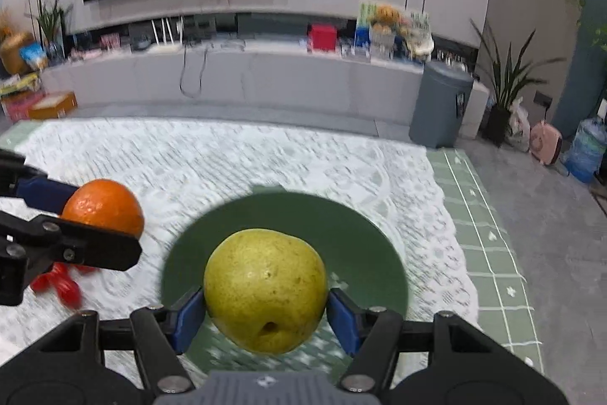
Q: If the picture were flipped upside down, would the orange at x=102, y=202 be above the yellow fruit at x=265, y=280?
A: no
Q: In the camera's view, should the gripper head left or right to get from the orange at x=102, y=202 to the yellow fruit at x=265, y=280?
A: right
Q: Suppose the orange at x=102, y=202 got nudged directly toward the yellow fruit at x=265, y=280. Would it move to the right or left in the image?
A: right
